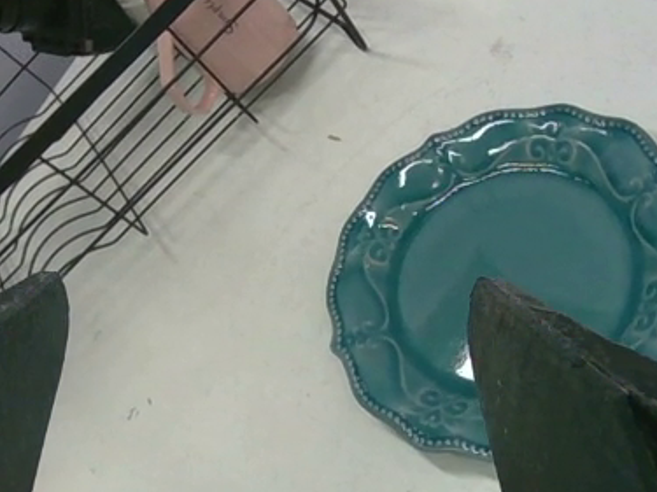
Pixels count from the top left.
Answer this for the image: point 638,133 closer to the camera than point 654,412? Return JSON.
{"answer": false}
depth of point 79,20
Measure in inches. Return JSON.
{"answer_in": 22.1}
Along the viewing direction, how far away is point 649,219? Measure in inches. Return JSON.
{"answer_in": 15.3}
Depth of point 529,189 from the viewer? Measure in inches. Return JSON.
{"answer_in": 17.3}
